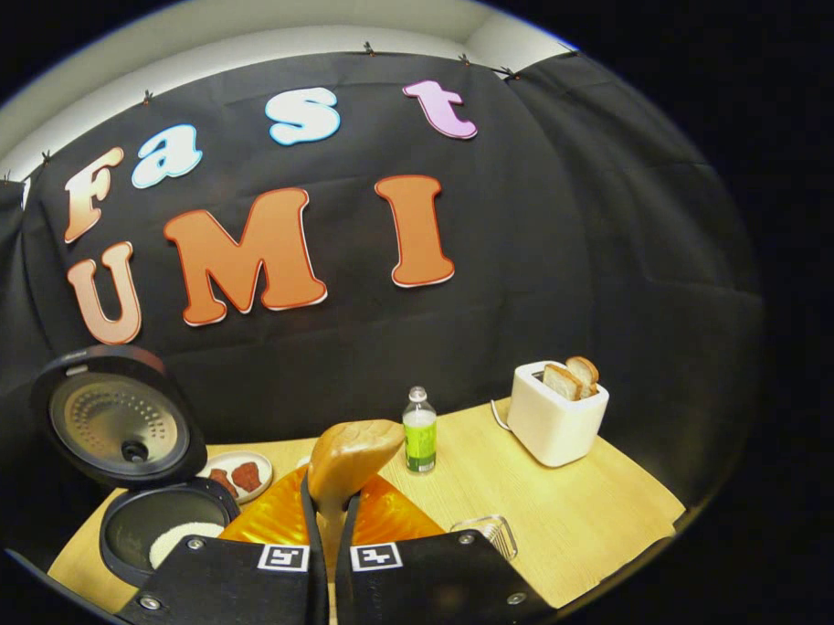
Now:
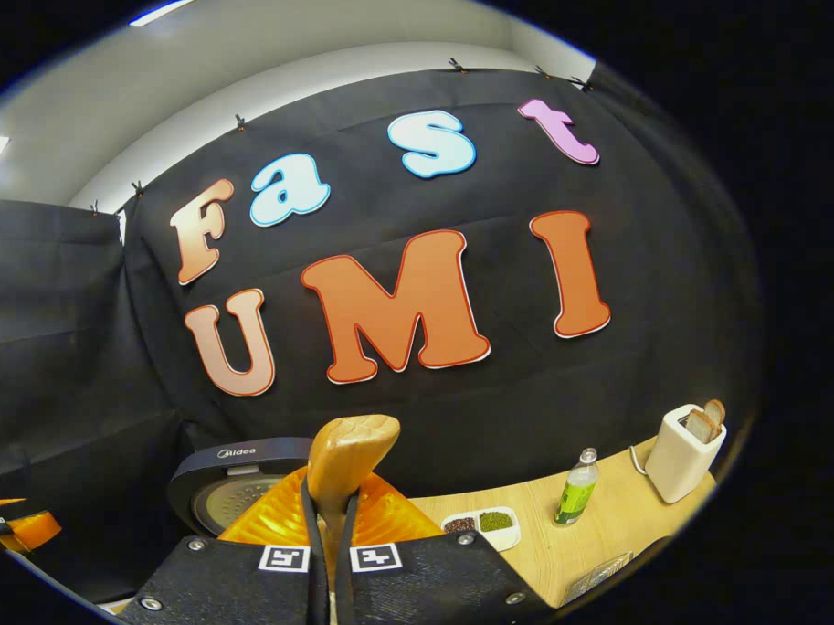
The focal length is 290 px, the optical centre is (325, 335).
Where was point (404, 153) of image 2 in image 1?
[273, 124]
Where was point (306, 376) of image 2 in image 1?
[166, 320]
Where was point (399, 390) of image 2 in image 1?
[248, 332]
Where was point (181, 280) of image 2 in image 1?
[66, 239]
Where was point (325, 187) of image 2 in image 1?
[198, 154]
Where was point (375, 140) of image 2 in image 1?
[253, 113]
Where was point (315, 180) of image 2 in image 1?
[192, 147]
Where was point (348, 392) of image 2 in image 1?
[203, 334]
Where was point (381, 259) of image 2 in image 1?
[233, 214]
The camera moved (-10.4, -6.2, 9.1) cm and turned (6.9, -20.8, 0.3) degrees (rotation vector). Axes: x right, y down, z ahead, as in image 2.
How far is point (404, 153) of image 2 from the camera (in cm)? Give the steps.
Same point in image 1: (273, 124)
Lens distortion: too large to triangulate
Depth by eye ≈ 54.2 cm
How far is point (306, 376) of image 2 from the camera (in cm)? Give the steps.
Same point in image 1: (166, 320)
Lens distortion: too large to triangulate
Depth by eye ≈ 69.5 cm
